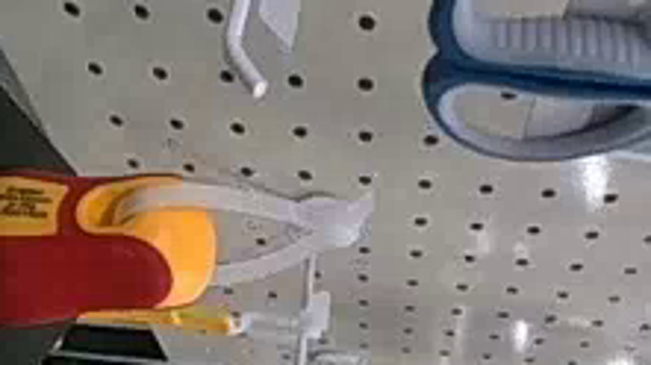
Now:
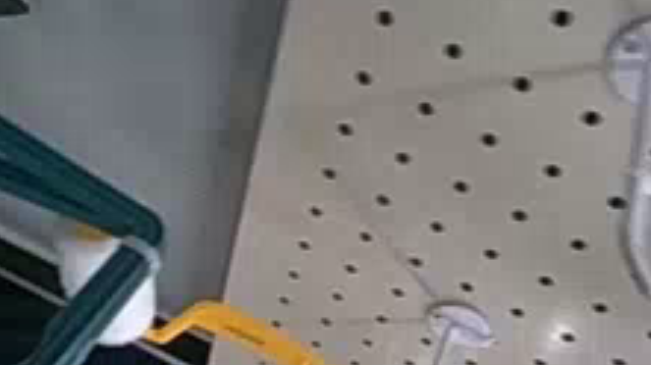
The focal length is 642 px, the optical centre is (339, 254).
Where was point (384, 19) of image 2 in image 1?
out of view
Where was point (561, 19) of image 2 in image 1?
out of view
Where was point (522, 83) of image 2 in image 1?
out of view
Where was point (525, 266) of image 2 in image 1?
[338, 130]
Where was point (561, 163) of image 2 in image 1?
hidden
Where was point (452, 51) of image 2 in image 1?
out of view
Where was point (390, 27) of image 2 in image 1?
out of view
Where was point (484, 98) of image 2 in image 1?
out of view
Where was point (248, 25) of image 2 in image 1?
out of view
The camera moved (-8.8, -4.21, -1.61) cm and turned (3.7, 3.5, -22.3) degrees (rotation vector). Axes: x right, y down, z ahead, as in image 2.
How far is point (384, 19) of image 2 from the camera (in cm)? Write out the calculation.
Match in image 1: out of view, so can't triangulate
Depth by eye ≈ 24.4 cm
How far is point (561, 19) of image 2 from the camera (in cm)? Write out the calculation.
Match in image 1: out of view, so can't triangulate
Depth by eye ≈ 22.0 cm
